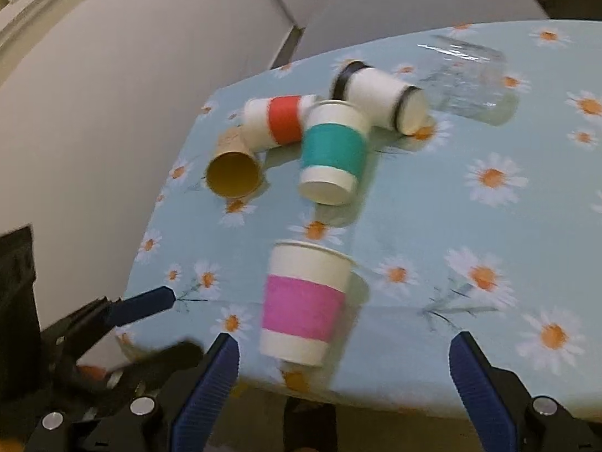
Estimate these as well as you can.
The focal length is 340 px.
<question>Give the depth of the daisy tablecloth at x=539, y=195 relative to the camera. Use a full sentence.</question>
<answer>The daisy tablecloth at x=539, y=195 sits 26.4 centimetres from the camera.</answer>
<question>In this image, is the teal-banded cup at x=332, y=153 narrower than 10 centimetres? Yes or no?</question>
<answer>Yes.</answer>
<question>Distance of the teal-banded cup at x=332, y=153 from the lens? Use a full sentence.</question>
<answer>In camera coordinates, the teal-banded cup at x=332, y=153 has a depth of 31.3 centimetres.</answer>
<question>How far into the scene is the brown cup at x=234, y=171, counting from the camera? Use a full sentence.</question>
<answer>The range from the camera to the brown cup at x=234, y=171 is 40.7 centimetres.</answer>
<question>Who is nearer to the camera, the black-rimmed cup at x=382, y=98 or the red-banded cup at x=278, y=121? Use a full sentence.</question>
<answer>The nearer to the camera, of the black-rimmed cup at x=382, y=98 and the red-banded cup at x=278, y=121, is the black-rimmed cup.</answer>
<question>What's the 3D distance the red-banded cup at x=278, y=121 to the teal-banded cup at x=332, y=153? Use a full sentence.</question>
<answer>The red-banded cup at x=278, y=121 and the teal-banded cup at x=332, y=153 are 11.3 centimetres apart.</answer>
